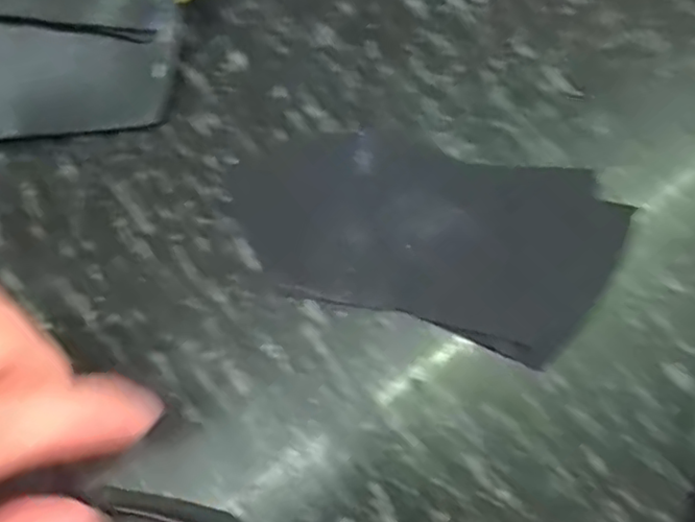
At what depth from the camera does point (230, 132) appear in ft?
0.837

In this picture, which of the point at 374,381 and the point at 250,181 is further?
the point at 250,181

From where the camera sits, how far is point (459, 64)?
0.858ft

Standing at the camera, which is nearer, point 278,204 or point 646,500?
point 646,500

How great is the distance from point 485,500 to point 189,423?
100 mm

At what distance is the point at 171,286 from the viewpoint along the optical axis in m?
0.237

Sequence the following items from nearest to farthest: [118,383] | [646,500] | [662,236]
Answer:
1. [118,383]
2. [646,500]
3. [662,236]

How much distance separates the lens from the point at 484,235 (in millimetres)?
244

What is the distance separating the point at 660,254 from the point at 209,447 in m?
0.169

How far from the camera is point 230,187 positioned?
24.8 cm

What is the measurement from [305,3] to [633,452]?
0.206 metres

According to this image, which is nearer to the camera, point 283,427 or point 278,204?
point 283,427

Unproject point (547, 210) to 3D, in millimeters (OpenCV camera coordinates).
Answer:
(73, -18, 246)

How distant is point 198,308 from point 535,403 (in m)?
0.119

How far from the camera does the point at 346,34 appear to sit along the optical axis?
26.7 cm

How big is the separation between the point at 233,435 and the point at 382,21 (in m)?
0.168

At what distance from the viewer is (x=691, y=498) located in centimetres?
21.3

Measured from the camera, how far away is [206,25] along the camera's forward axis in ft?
0.874

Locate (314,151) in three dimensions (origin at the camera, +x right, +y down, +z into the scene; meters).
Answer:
(-0.012, -0.041, 0.251)

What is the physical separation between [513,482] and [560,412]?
2.8cm

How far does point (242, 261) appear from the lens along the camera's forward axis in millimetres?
239

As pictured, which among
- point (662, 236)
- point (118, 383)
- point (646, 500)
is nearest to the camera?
point (118, 383)

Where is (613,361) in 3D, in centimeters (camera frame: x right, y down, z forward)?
(9.0, 3.4, 22.9)
